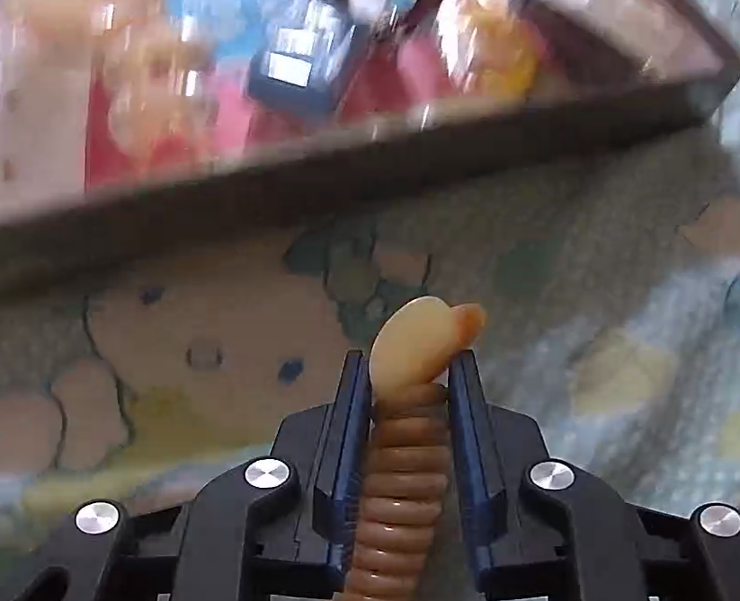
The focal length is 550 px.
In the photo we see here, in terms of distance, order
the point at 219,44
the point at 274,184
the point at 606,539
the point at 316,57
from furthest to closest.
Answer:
the point at 219,44, the point at 316,57, the point at 274,184, the point at 606,539

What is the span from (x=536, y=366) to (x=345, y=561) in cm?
9.0

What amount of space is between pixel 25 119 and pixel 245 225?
0.284 feet

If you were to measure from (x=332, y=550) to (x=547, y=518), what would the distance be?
3.2 centimetres

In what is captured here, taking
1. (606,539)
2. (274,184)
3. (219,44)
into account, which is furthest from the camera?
(219,44)

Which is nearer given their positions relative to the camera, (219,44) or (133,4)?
(133,4)

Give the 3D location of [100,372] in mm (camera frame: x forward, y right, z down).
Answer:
(136, -72, 21)

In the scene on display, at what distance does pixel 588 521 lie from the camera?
0.233ft

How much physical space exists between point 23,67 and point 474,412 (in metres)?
0.18

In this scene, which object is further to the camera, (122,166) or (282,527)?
(122,166)

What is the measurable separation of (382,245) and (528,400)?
6.1cm

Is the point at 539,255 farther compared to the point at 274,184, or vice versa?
the point at 539,255

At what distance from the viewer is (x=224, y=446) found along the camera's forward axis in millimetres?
132

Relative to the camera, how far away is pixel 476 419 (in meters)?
0.10

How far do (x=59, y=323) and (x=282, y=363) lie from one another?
0.07 metres

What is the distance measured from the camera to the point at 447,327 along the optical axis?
0.13 meters

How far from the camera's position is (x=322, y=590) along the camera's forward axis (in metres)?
0.07

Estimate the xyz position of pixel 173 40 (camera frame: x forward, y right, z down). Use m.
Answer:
(0.150, -0.062, -0.078)

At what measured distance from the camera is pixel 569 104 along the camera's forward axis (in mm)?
153

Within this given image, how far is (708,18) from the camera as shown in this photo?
7.40 inches

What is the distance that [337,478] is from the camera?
8.5 cm

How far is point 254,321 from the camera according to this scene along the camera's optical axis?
5.81 inches

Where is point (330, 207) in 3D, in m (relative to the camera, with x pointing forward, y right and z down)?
(0.159, -0.012, -0.027)
